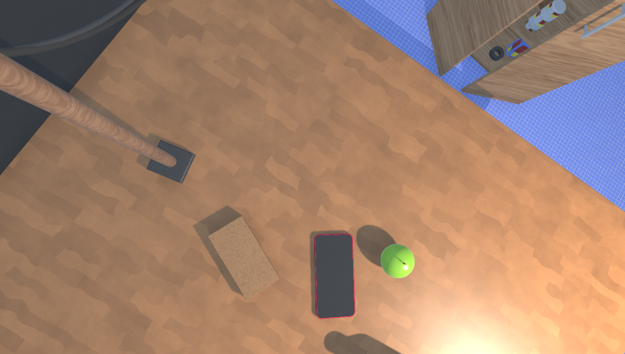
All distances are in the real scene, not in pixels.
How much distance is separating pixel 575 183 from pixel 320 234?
1.815 ft

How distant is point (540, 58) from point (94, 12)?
4.239 feet

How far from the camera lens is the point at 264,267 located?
2.033 ft

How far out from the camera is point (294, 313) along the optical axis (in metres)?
0.639

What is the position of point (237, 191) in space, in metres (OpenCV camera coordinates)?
(-0.136, 0.026, 0.645)

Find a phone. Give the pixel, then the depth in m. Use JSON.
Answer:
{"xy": [334, 276], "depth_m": 0.647}

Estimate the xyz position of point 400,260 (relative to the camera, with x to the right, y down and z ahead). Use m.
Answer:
(0.154, 0.146, 0.618)

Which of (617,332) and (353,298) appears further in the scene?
(617,332)

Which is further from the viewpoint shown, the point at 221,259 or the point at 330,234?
the point at 330,234

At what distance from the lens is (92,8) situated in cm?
55.2

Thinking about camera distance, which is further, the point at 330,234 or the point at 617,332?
the point at 617,332

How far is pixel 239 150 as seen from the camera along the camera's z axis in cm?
65.2

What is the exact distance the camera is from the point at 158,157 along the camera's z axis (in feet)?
1.715

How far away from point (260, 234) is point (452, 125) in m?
0.438

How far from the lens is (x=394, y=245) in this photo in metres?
0.642

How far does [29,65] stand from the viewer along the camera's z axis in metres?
0.511

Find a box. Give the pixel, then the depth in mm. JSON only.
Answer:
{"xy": [243, 257], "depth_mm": 616}

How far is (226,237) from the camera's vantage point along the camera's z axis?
0.615 m

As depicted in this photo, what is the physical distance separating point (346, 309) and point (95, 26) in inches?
22.18
